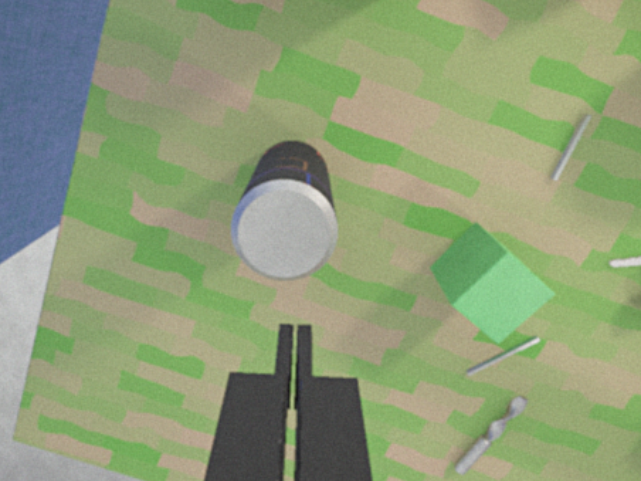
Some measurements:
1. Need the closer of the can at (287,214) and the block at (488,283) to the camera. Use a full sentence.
Looking at the can at (287,214) and the block at (488,283), what sits nearer the lens is the can.
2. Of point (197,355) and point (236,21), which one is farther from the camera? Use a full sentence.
Checking point (236,21) against point (197,355), the farther from the camera turns out to be point (197,355).
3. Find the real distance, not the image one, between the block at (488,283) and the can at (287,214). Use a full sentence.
The straight-line distance between the block at (488,283) and the can at (287,214) is 6.2 inches.
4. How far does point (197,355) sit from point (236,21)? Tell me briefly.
The distance from point (236,21) to point (197,355) is 10.3 inches.
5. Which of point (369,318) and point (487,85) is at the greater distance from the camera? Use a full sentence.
Ranking point (369,318) and point (487,85) by depth, the farther comes out as point (369,318).
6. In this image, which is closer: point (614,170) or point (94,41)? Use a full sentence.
Of point (614,170) and point (94,41), nearest the camera position is point (614,170).
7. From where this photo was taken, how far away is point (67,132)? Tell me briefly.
The scene depth at point (67,132) is 30.8 inches.
